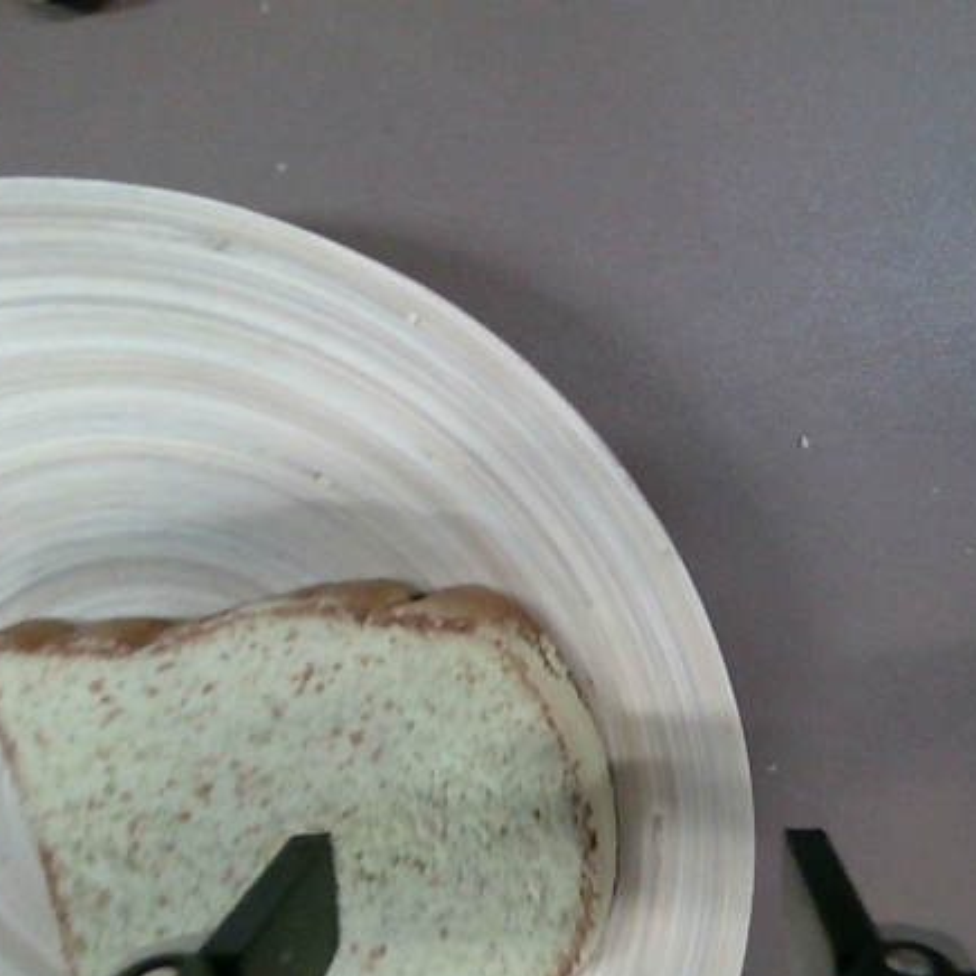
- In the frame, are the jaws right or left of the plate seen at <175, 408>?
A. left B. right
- B
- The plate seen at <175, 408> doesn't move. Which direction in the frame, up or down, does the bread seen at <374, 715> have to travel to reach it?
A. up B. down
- A
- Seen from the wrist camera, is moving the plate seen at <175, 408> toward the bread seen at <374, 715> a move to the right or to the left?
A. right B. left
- A
